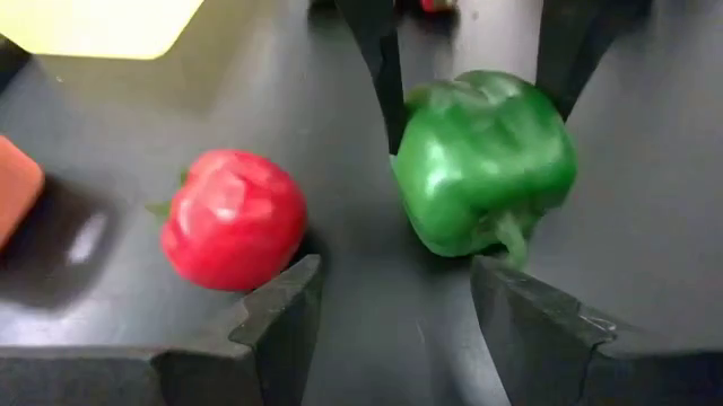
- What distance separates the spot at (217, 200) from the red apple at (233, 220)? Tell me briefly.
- About 0.011 m, straight-line.
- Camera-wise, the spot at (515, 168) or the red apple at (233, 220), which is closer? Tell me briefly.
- The spot at (515, 168), by the look of it.
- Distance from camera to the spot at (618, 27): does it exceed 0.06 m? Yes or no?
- Yes
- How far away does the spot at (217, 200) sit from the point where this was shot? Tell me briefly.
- Roughly 0.157 m.
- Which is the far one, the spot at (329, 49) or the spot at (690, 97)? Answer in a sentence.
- The spot at (329, 49) is more distant.
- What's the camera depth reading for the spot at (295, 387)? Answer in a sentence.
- The depth is 0.080 m.
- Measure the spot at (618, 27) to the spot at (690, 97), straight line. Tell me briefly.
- Roughly 0.140 m in a straight line.
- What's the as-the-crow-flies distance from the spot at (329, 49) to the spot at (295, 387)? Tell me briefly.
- Around 0.269 m.
